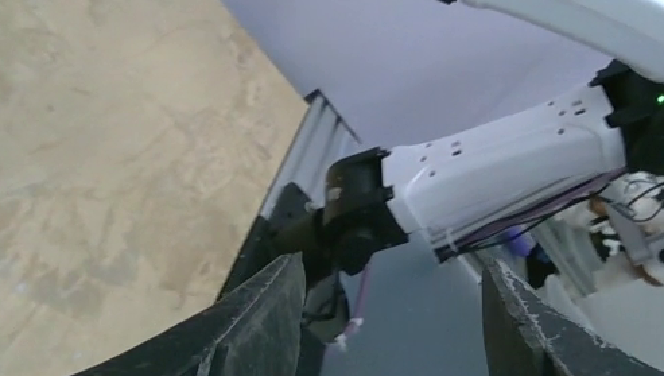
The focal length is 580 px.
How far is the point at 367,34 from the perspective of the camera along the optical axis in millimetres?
751

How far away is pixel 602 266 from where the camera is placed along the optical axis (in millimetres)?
1465

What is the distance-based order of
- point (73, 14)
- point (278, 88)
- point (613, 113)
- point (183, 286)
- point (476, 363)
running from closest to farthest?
point (613, 113) < point (183, 286) < point (73, 14) < point (278, 88) < point (476, 363)

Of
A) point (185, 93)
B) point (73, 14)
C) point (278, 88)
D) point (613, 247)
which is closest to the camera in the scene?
point (73, 14)

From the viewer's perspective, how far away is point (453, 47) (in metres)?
0.732

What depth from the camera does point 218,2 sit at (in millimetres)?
728

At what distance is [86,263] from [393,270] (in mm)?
416

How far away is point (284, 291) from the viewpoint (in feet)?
0.411

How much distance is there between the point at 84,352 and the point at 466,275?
2.179 feet

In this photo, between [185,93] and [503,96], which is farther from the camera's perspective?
[503,96]

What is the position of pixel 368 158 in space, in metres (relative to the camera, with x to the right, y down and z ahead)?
(0.034, -0.027, 0.519)

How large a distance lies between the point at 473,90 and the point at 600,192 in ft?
0.747

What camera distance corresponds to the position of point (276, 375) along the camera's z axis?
119mm

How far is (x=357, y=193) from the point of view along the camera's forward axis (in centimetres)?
49.8

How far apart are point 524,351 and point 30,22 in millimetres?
507

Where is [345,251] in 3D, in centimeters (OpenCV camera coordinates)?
(1.4, 5.5, 51.1)

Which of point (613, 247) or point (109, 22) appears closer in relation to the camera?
point (109, 22)

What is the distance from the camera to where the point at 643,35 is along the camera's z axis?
0.339 meters

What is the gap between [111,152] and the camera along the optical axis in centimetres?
49.4

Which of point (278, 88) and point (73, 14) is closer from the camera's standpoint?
point (73, 14)

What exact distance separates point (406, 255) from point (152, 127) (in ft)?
1.314

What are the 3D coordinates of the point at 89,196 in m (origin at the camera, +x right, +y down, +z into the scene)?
(-0.176, 0.006, 0.459)

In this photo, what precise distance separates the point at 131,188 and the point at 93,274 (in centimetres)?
8.6
